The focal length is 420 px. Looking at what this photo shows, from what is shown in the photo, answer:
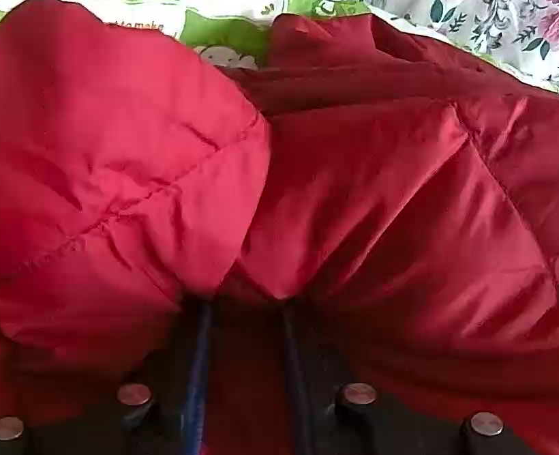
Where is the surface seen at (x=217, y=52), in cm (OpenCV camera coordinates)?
(-2.2, -6.3, 14.2)

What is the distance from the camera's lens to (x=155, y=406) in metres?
0.073

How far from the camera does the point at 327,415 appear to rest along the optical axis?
0.245ft

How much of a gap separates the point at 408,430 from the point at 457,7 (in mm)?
186

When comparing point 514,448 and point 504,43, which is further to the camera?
point 504,43

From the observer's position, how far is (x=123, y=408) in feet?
0.225

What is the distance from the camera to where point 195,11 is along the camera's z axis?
0.467ft

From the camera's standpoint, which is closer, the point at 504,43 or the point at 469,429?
the point at 469,429

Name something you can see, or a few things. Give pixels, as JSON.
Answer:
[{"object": "red puffer jacket", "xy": [399, 197]}]

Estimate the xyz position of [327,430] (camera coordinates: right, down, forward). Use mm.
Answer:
(9, 38, 71)

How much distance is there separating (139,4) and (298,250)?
0.366 feet

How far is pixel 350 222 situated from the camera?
0.329 feet

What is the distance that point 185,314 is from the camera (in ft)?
0.338

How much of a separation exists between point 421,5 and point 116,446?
0.201 m

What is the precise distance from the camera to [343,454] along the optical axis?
0.216 feet

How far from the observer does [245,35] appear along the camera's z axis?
14.4 centimetres
